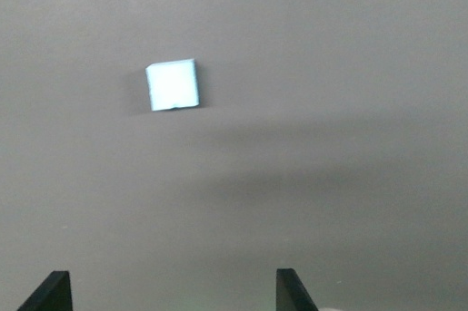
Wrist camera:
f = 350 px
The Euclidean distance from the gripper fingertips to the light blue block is 353 millimeters.
